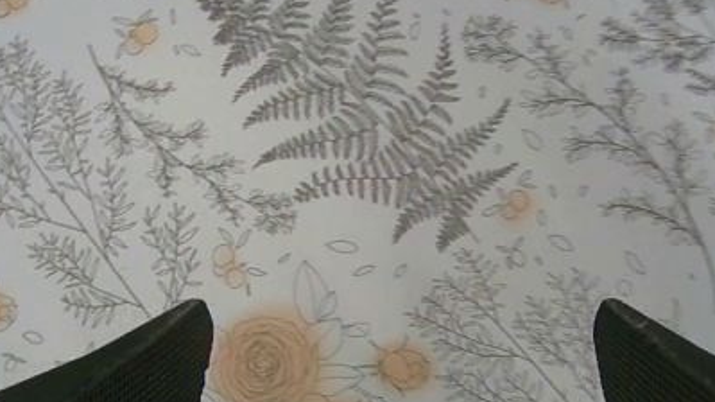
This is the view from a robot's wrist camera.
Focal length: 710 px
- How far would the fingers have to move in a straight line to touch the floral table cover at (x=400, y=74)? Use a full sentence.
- Right now, the floral table cover is 176 mm from the gripper tips.
